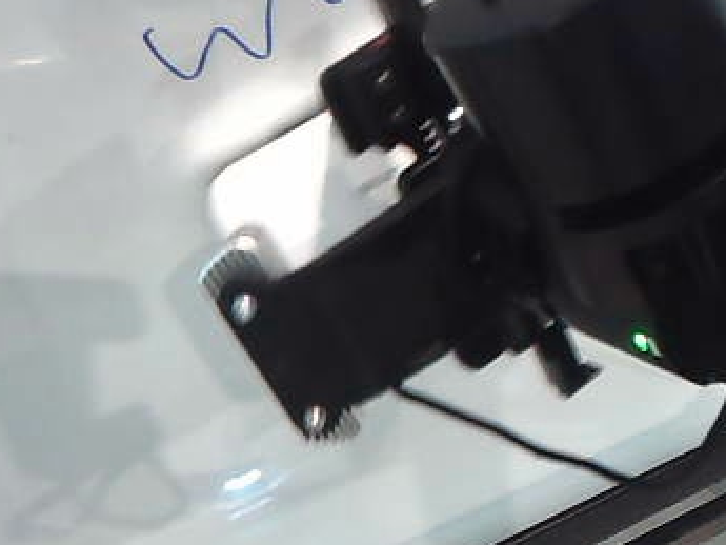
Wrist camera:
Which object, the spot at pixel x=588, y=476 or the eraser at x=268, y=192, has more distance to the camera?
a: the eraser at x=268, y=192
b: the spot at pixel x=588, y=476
b
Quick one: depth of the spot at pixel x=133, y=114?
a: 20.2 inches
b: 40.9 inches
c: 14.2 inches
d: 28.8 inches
c
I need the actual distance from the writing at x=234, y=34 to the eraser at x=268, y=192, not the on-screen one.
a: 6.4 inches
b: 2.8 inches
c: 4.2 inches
b
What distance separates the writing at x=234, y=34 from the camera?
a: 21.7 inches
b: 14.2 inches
b
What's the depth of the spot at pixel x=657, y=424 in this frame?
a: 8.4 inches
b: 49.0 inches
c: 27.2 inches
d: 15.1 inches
c
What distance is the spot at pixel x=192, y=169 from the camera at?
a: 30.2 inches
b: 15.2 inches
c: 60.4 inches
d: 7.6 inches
b
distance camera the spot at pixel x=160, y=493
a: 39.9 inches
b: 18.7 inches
b
